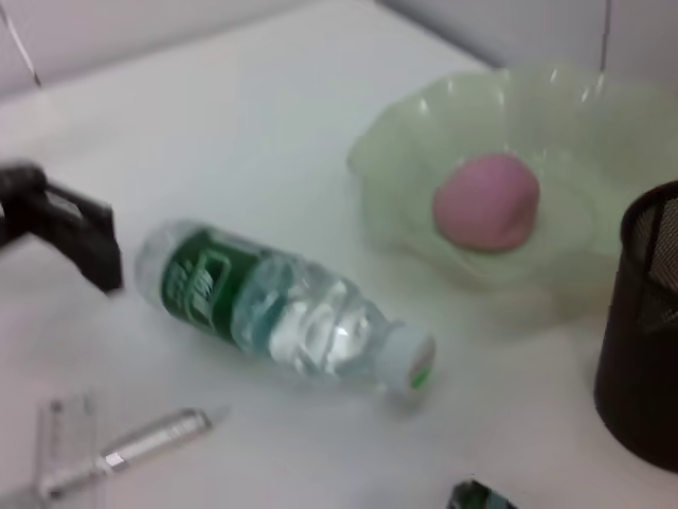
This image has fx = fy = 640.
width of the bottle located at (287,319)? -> 56 millimetres
